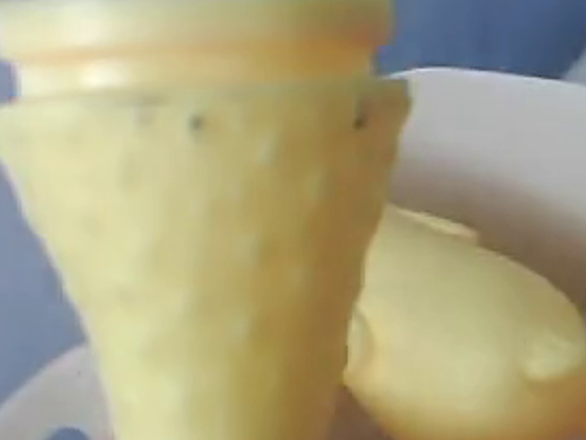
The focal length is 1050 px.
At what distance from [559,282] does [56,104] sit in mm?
461

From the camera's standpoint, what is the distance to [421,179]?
53.4cm

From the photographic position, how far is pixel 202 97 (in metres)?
0.080

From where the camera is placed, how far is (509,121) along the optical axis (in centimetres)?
48.3

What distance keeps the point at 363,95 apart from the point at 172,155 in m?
0.016

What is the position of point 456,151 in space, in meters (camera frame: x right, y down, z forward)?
(0.077, -0.032, 0.513)

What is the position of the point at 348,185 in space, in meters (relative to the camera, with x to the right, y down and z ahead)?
(0.005, -0.003, 0.087)

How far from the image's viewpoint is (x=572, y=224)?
0.489 metres

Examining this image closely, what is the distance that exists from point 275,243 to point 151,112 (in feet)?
0.048

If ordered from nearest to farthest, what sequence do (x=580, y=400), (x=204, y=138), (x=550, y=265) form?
(x=204, y=138), (x=580, y=400), (x=550, y=265)

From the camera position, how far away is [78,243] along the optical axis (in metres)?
0.087

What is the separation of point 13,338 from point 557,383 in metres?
0.352

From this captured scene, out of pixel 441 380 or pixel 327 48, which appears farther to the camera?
pixel 441 380

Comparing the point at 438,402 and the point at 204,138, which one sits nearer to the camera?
the point at 204,138

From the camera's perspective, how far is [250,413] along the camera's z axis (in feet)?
0.294

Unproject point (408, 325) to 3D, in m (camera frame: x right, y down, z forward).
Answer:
(0.043, 0.040, 0.400)

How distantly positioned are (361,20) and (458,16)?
0.733 m

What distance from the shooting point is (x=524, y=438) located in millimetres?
390

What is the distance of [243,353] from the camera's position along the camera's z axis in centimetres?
8.8

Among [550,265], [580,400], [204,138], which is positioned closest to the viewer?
[204,138]

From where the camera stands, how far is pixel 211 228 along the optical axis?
8.3cm
